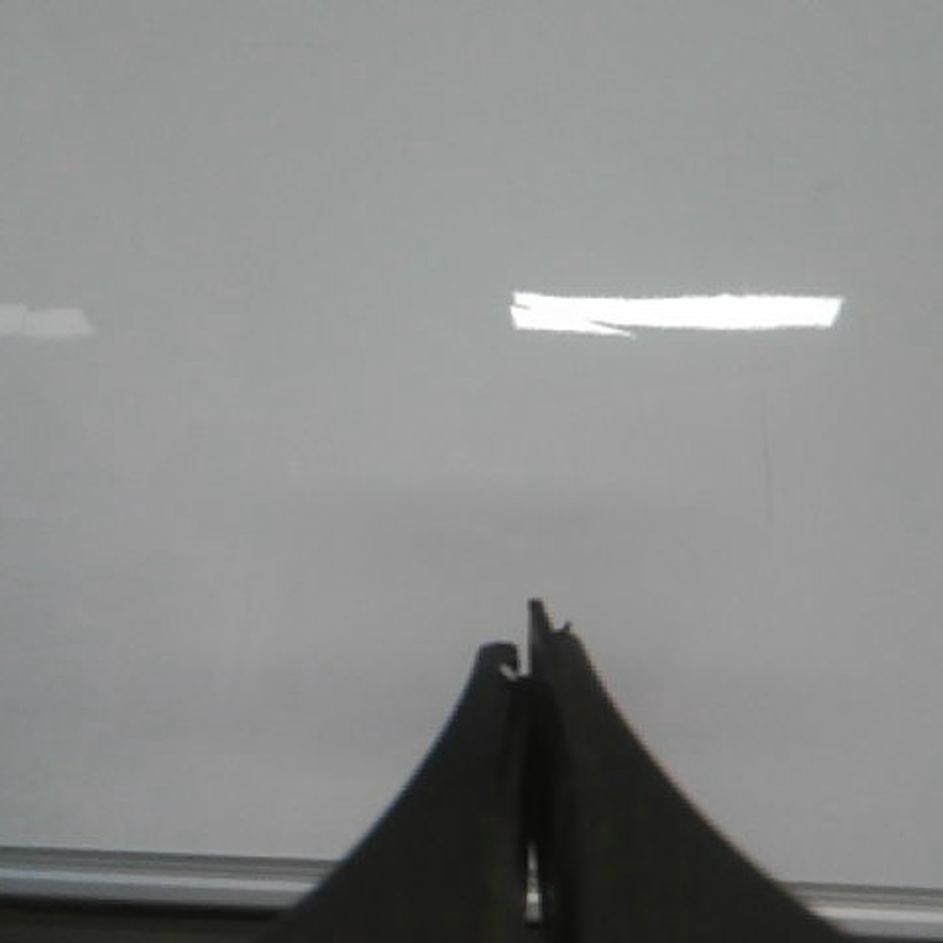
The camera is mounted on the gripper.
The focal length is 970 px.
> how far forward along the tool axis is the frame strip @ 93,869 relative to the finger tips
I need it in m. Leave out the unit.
0.195
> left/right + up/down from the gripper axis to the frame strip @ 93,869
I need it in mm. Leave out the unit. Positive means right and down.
-167, 212
